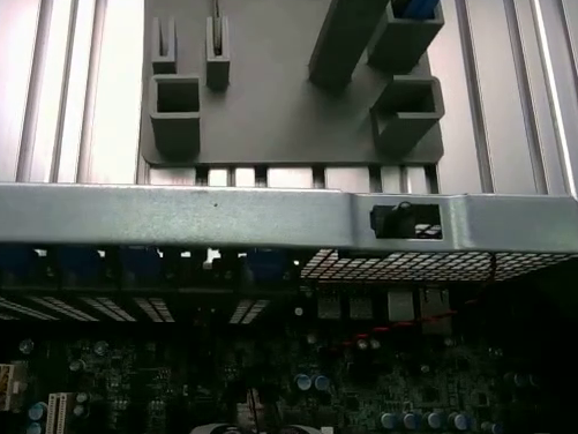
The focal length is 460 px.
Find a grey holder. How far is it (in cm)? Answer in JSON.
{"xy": [407, 109], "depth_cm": 30.2}
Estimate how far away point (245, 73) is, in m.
0.328
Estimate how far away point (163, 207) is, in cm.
12.1
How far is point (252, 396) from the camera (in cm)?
24.7
